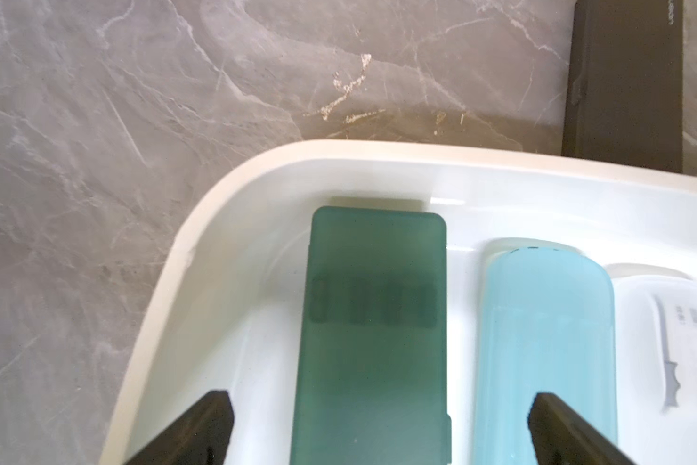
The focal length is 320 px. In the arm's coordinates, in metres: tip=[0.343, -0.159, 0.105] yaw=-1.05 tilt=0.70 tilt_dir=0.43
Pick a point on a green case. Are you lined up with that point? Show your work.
Green case: pixel (370, 436)
Going straight down, the gripper lands at: (368, 375)
Error right in the image ≈ 0.001 m
Error up in the image ≈ -0.025 m
Image right, in the arm's axes = (cos(yaw), sin(yaw)) = (cos(-1.05), sin(-1.05)) = (0.498, -0.867)
Image up, in the arm's axes = (-sin(yaw), cos(yaw)) = (0.867, 0.498)
Move = error right * image right + error up * image up = 0.001 * (0.498, -0.867) + (-0.025) * (0.867, 0.498) = (-0.021, -0.013) m
Target = tip + move = (0.343, -0.159) + (-0.021, -0.013) = (0.322, -0.172) m
Distance to move = sqrt((-0.021)^2 + (-0.013)^2) = 0.025 m
Lined up (within 0.02 m)? 0.025 >= 0.02, so no
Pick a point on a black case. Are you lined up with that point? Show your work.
Black case: pixel (625, 81)
Going straight down, the gripper lands at: (368, 375)
Error right in the image ≈ 0.181 m
Error up in the image ≈ 0.171 m
Image right, in the arm's axes = (cos(yaw), sin(yaw)) = (cos(-1.05), sin(-1.05)) = (0.498, -0.867)
Image up, in the arm's axes = (-sin(yaw), cos(yaw)) = (0.867, 0.498)
Move = error right * image right + error up * image up = 0.181 * (0.498, -0.867) + 0.171 * (0.867, 0.498) = (0.238, -0.072) m
Target = tip + move = (0.343, -0.159) + (0.238, -0.072) = (0.581, -0.231) m
Distance to move = sqrt(0.238^2 + (-0.072)^2) = 0.249 m
Lined up (within 0.02 m)? 0.249 >= 0.02, so no
